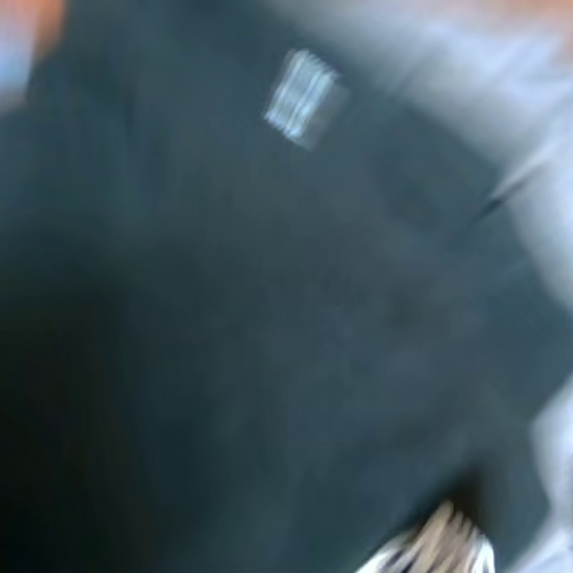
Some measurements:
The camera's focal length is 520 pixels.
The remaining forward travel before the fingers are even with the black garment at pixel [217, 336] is sixteen centimetres.
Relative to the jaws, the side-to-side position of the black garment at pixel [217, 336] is eight centimetres left.
